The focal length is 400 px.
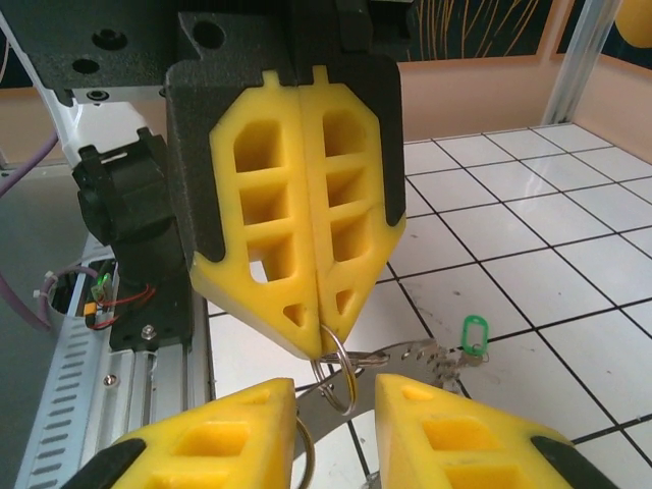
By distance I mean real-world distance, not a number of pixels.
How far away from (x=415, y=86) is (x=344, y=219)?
0.694m

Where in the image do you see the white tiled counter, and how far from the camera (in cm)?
(530, 234), 49.4 cm

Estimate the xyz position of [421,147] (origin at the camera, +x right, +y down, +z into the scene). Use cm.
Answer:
(16.1, -17.1, 67.7)

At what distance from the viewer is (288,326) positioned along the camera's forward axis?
0.090 meters

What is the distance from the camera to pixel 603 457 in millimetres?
291

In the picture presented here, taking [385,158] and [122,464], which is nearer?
[122,464]

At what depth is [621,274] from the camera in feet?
1.445

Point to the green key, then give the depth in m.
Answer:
(472, 334), 0.375 m

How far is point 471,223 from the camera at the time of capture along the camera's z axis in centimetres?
51.1

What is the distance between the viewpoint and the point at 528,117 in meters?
0.816

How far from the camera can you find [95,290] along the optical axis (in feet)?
1.276

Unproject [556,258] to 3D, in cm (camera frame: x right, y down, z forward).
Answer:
(26.6, 1.1, 46.0)

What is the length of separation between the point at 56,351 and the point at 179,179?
1.191ft

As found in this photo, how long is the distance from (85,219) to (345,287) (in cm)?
32.6

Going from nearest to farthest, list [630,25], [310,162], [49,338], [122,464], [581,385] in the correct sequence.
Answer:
[122,464]
[310,162]
[581,385]
[49,338]
[630,25]

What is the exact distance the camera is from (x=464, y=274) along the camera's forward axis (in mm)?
440

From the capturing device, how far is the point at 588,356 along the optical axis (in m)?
0.358

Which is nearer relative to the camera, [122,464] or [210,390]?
[122,464]

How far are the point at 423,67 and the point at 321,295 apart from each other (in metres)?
0.706
